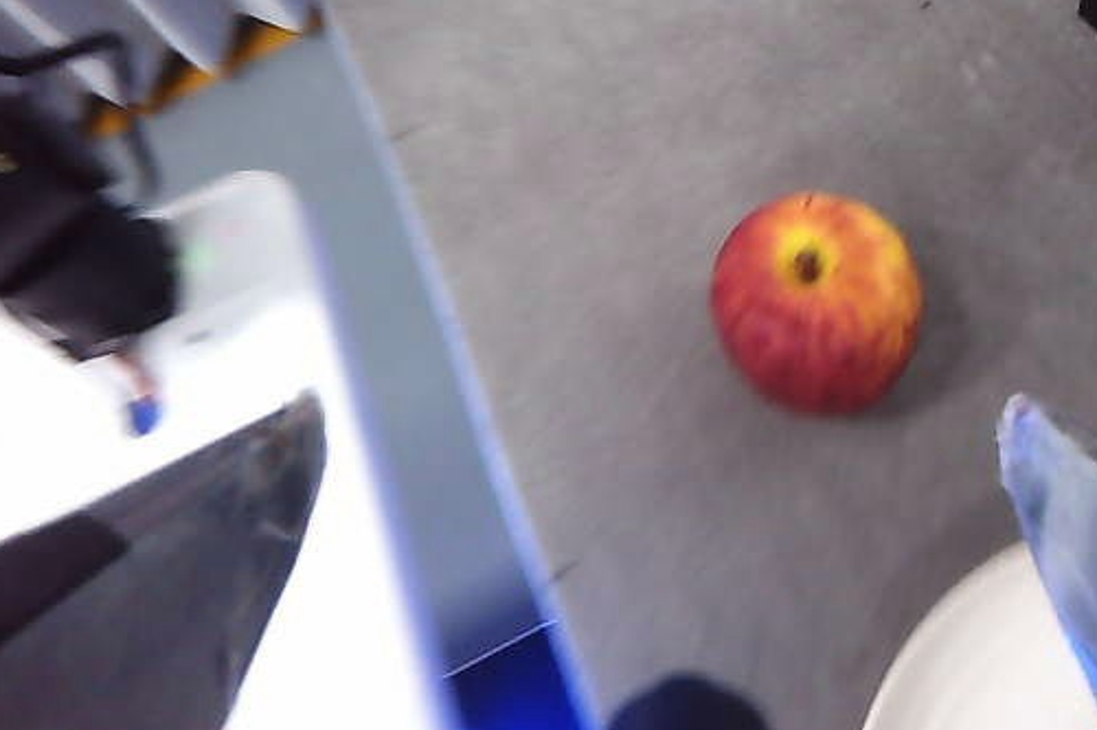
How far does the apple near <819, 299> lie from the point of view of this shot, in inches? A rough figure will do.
12 inches
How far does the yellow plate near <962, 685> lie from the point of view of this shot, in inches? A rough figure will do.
12 inches
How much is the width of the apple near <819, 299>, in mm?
69 millimeters
